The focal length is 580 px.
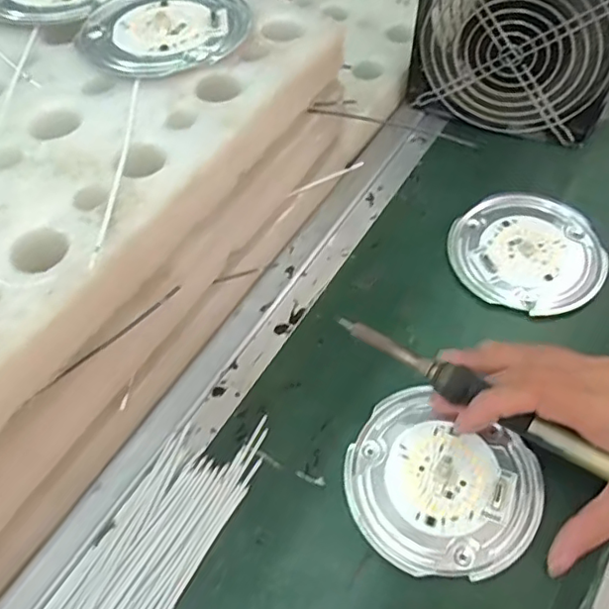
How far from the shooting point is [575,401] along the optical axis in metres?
0.290

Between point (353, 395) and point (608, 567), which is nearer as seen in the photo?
point (608, 567)

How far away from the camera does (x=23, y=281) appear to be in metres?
0.263

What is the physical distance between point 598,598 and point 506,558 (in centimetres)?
4.7

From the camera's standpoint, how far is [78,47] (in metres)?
0.356

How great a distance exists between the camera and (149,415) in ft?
1.207

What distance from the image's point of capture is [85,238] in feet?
0.889

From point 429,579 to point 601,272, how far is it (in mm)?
236

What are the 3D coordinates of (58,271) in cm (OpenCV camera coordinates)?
(-10.9, -1.5, 26.3)

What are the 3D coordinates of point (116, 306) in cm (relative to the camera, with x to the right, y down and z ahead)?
(-9.0, 0.1, 28.3)

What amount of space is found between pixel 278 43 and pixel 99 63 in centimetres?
10.8

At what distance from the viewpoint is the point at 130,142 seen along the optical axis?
0.311m

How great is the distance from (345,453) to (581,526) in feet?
0.427

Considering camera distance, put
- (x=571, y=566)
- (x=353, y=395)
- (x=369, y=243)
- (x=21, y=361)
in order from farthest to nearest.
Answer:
(x=369, y=243) > (x=353, y=395) > (x=571, y=566) > (x=21, y=361)

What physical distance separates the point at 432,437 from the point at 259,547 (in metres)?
0.115

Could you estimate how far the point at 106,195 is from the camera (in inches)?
11.40

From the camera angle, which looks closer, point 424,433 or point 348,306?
point 424,433

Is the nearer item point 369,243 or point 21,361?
point 21,361

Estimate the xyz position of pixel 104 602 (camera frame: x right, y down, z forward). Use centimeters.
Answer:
(-10.1, 15.1, 30.3)

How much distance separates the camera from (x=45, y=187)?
29.1 cm

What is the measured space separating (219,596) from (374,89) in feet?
1.259

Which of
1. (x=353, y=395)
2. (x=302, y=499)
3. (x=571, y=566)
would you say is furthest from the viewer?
(x=353, y=395)

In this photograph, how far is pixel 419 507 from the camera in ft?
1.051
